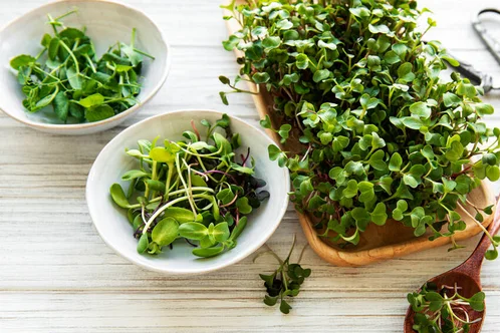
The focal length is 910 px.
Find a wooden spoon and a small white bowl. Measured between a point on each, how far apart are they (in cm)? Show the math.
Wooden spoon: at (474, 263), depth ~ 62.6 cm
Small white bowl: at (182, 253), depth ~ 60.5 cm
Gap across the image ~ 19.8 cm
Depth gap = 62.6 - 60.5 = 2.1 cm
Distance = sqrt(gap across the image**2 + depth gap**2) = sqrt(19.8**2 + 2.1**2) = 19.9 cm
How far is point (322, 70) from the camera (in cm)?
59.6
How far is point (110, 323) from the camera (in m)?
0.606
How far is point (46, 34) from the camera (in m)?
0.668
